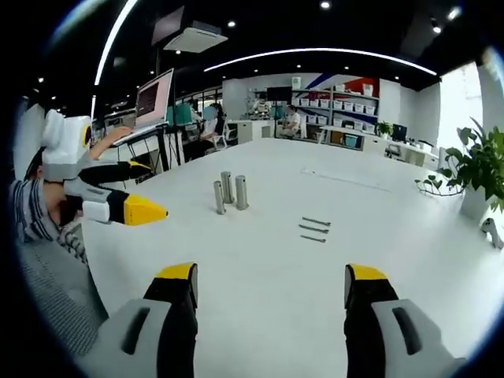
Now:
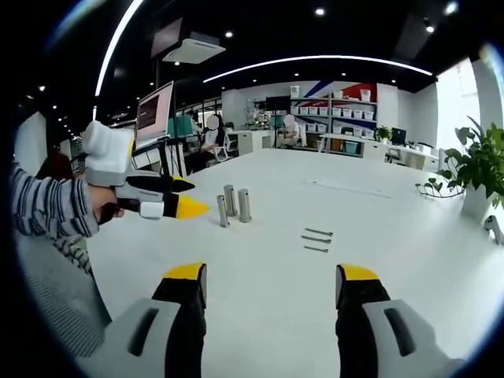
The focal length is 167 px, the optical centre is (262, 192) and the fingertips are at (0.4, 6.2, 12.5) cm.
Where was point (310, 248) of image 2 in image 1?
[307, 237]
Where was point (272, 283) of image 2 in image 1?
[268, 272]
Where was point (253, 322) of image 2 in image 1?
[250, 315]
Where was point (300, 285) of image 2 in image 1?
[297, 275]
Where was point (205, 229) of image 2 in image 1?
[201, 216]
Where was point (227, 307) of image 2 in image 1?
[224, 299]
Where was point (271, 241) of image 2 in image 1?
[268, 229]
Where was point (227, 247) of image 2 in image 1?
[223, 235]
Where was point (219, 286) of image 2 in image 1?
[216, 276]
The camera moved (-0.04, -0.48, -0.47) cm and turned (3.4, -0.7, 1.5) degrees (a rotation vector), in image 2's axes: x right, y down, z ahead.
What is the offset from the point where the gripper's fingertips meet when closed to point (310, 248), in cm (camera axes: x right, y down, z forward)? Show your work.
Match in image 1: (307, 237)
Lens distortion: small
Corrected for the turn = (307, 237) rotated by (-3.4, 0.7, -1.5) degrees = (311, 247)
Shift in x = 311 - 310 = 1 px, too small to triangulate
Estimated depth ~ 24.8 cm
Right of the camera ~ 7.8 cm
Down from the camera ~ 8.9 cm
From the fingertips = (right, down, depth) - fingertips = (7.8, 8.9, 24.8) - (0.4, 6.2, 12.5) = (7.4, 2.7, 12.3) cm
Is that point where the fingertips would close? no
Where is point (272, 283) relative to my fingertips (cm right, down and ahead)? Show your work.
Match in image 1: (268, 272)
Lens distortion: too large to triangulate
Estimated depth ~ 19.1 cm
Right of the camera ~ 1.3 cm
Down from the camera ~ 11.6 cm
From the fingertips = (right, down, depth) - fingertips = (1.3, 11.6, 19.1) - (0.4, 6.2, 12.5) = (0.9, 5.4, 6.6) cm
Is that point where the fingertips would close? no
